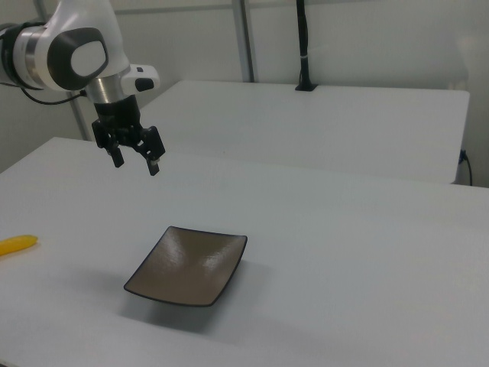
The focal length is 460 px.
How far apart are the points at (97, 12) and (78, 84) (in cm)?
12.0
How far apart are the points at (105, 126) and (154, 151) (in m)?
0.10
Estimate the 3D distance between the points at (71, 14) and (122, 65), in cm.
11.9
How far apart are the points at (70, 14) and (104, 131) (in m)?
0.26
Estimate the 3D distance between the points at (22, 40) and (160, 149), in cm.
29.7
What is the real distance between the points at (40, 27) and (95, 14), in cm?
8.6
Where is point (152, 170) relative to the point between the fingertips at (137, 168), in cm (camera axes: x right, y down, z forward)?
3.8, 0.4, -3.4
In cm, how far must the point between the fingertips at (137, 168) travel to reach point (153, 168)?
5.6
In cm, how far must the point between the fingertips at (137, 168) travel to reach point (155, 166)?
6.0
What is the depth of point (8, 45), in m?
0.70
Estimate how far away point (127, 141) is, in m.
0.88
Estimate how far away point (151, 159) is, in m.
0.89
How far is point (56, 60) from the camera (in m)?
0.68
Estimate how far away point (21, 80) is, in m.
0.72
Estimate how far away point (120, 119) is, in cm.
83.8
